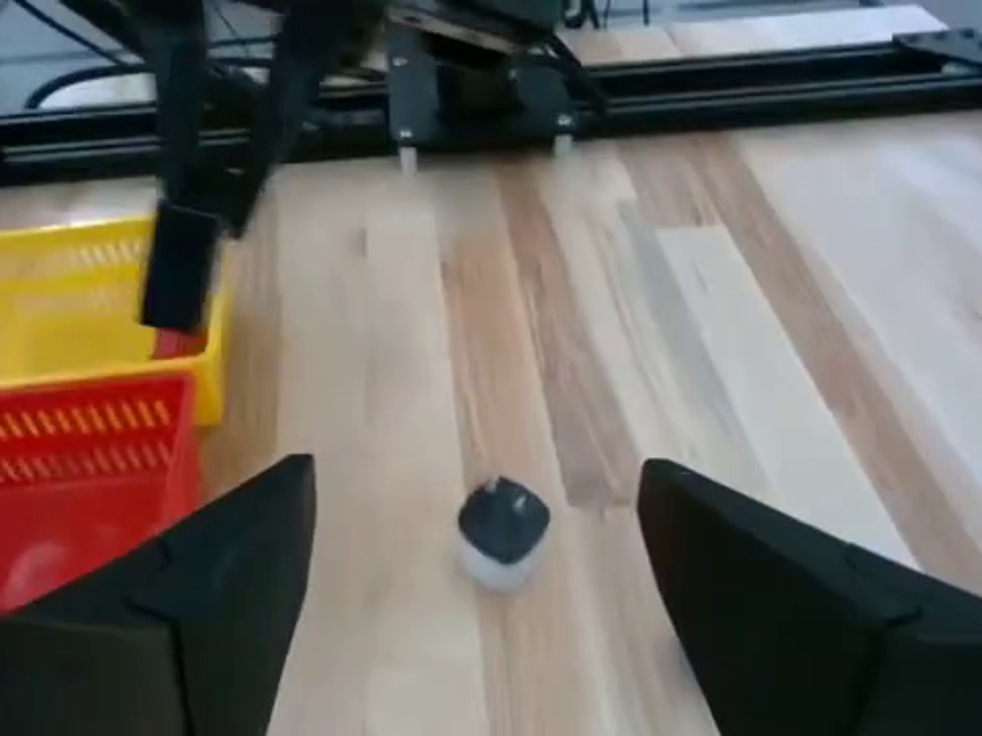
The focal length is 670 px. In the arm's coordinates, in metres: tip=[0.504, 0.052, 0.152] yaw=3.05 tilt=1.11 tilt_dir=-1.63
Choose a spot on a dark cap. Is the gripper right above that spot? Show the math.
Dark cap: pixel (502, 526)
Spot straight below the gripper: below the image
Error right in the image ≈ 0.011 m
Error up in the image ≈ 0.063 m
Image right, in the arm's axes = (cos(yaw), sin(yaw)) = (cos(3.05), sin(3.05)) = (-0.996, 0.091)
Image up, in the arm's axes = (-sin(yaw), cos(yaw)) = (-0.091, -0.996)
Move = error right × image right + error up × image up = 0.011 × (-0.996, 0.091) + 0.063 × (-0.091, -0.996) = (-0.017, -0.062) m
Target = tip + move = (0.504, 0.052) + (-0.017, -0.062) = (0.487, -0.010) m
Length of the move = √((-0.017)² + (-0.062)²) = 0.064 m
Lined up (within 0.02 m)? 0.064 ≥ 0.02, so no
